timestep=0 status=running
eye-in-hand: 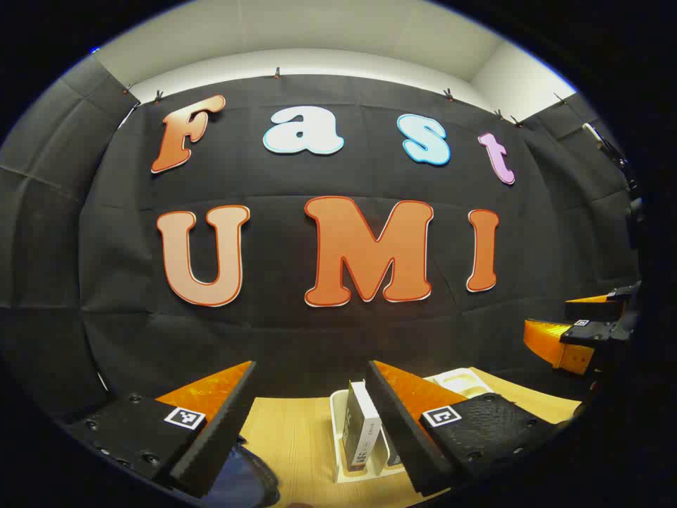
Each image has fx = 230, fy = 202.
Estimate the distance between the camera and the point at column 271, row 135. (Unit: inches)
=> around 23.0 in
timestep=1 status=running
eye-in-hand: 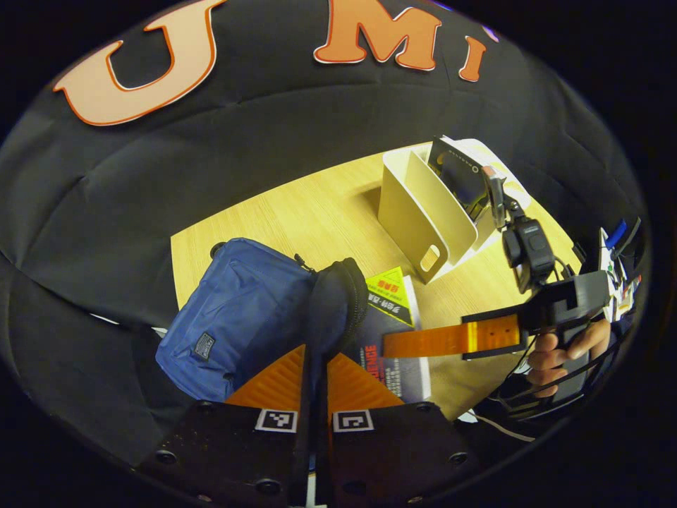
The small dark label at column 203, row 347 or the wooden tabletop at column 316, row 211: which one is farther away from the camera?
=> the wooden tabletop
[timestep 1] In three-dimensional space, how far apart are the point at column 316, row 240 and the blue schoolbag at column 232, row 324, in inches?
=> around 11.5 in
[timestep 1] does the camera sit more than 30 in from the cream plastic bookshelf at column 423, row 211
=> no
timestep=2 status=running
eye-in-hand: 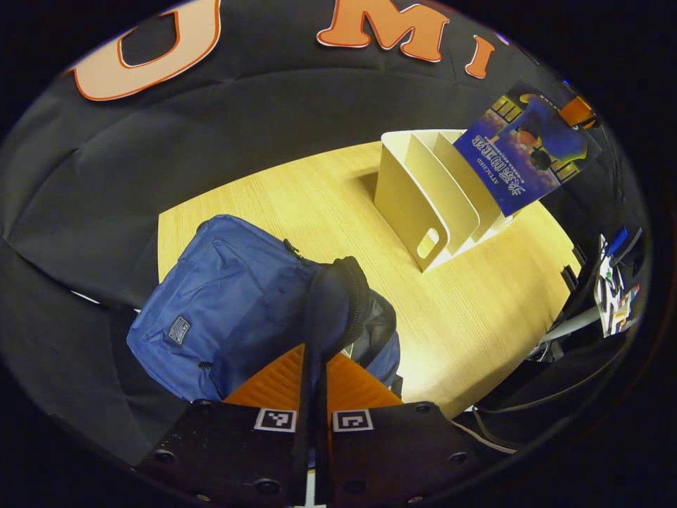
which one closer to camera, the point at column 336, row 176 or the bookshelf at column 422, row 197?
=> the bookshelf at column 422, row 197
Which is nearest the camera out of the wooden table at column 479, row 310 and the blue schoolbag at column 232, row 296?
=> the blue schoolbag
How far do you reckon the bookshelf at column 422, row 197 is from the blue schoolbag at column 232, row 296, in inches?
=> around 13.7 in
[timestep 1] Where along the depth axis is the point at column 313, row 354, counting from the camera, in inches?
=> around 4.9 in
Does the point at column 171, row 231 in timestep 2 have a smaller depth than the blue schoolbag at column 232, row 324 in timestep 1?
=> no
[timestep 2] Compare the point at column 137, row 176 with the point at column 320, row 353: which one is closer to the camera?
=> the point at column 320, row 353
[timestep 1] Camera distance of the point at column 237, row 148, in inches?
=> around 16.4 in
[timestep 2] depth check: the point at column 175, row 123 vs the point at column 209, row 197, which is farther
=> the point at column 209, row 197
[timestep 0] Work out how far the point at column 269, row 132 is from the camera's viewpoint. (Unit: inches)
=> around 22.9 in
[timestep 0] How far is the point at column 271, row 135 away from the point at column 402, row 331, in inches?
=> around 30.7 in
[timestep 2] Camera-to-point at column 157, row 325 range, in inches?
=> around 10.1 in
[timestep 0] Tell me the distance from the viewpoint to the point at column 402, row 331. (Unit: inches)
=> around 24.6 in
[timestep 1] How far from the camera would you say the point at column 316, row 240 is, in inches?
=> around 21.0 in
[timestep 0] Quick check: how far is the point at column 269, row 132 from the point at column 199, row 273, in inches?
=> around 21.2 in
